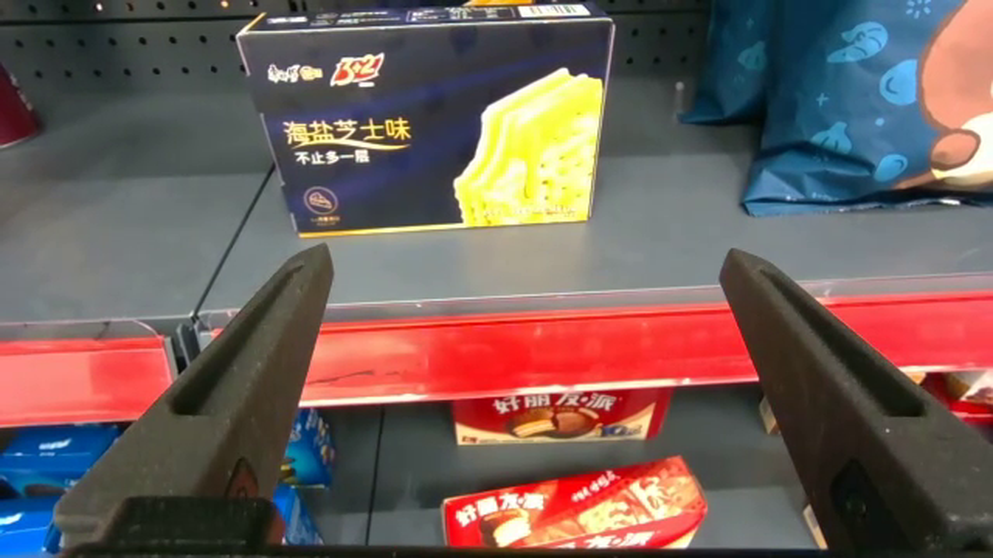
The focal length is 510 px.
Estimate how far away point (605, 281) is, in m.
0.25
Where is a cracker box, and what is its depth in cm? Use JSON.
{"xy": [427, 117], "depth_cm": 25.3}
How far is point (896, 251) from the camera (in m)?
0.26
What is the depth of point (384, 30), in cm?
23.4
